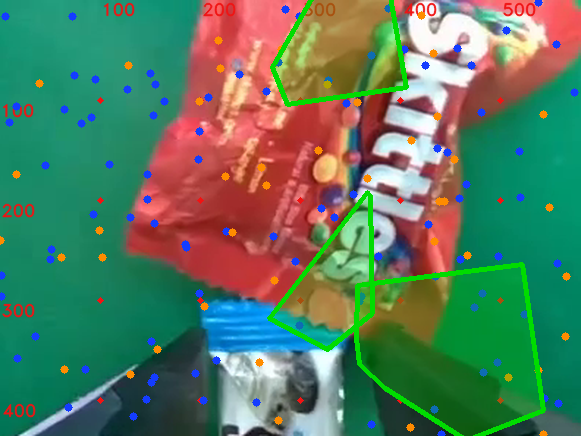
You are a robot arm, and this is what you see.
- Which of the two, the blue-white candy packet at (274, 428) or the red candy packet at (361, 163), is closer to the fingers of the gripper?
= blue-white candy packet
